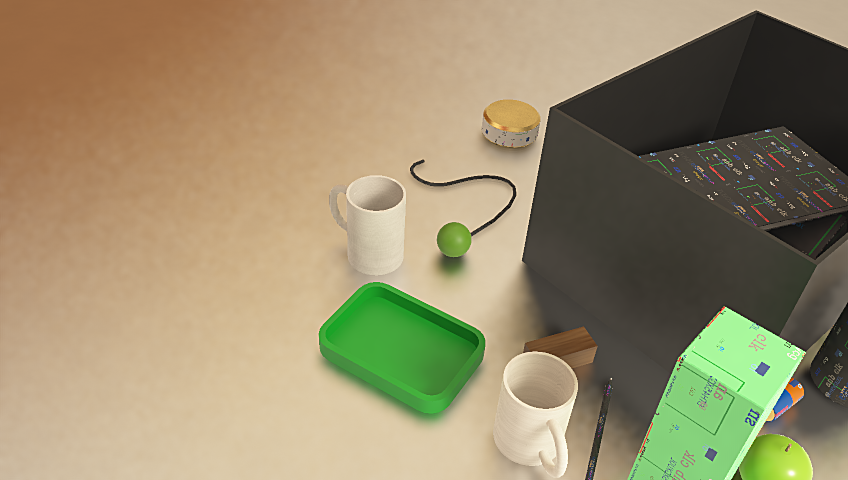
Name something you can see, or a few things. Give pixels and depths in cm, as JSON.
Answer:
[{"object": "can", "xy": [511, 123], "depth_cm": 111.1}, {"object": "block", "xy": [566, 346], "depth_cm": 81.0}]

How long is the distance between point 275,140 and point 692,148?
0.571m

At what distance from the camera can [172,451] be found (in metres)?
0.725

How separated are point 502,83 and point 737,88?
36.8cm

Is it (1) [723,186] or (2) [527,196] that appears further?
(2) [527,196]

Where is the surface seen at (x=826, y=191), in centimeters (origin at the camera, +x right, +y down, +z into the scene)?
(44.9, -5.4, 85.5)

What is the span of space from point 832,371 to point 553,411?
327mm

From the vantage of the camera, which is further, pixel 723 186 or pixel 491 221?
pixel 491 221

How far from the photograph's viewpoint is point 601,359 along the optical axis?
834mm

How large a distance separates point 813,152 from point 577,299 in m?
0.335

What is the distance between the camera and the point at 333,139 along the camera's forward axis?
1.120 meters

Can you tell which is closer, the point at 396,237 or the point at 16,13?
the point at 396,237

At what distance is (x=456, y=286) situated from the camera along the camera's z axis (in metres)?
0.907

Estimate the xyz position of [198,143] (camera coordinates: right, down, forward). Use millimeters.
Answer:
(-323, -138, 1096)

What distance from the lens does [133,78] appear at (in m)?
1.219

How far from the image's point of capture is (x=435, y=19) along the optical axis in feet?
4.674

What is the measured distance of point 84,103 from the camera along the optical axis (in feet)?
3.802

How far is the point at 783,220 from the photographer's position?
81.8 cm
